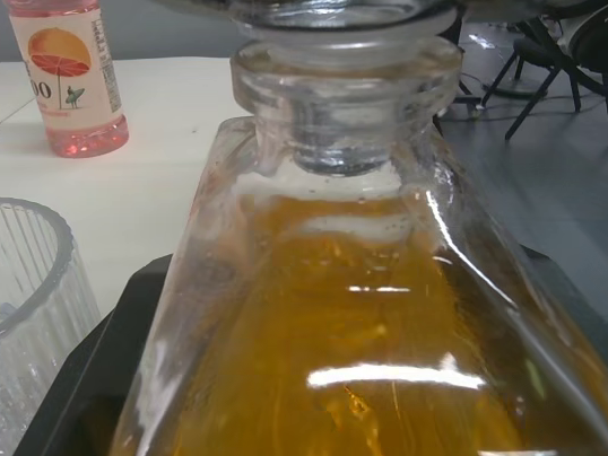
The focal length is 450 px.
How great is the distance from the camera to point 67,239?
0.110m

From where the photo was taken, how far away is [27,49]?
0.997 ft

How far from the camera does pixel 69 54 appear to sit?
0.996 ft

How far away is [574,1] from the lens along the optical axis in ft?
0.829

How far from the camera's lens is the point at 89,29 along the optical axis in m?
0.303

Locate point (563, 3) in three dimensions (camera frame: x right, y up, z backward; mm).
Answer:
(150, 129, -255)

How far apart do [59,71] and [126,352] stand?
0.316 meters

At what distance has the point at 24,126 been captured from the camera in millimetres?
393

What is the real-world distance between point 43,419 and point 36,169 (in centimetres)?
32.6

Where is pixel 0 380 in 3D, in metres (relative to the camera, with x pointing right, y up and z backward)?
(-0.058, -0.029, -0.084)

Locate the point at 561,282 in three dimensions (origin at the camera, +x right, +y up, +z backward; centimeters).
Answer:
(4.0, -0.8, -7.0)

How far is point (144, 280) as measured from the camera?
0.241ft

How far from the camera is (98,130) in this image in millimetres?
333

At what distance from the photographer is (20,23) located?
11.62 inches
